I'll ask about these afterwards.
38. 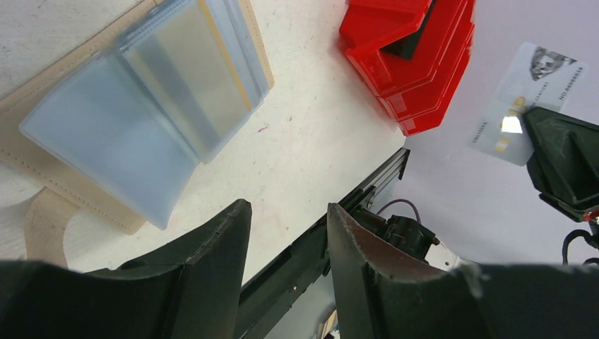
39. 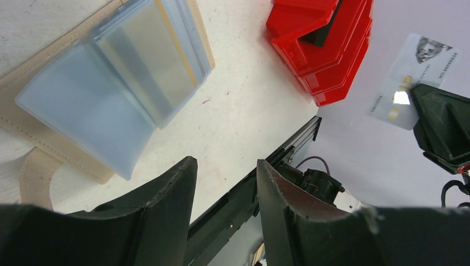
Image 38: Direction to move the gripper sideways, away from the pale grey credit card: left.
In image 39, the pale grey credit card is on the right.
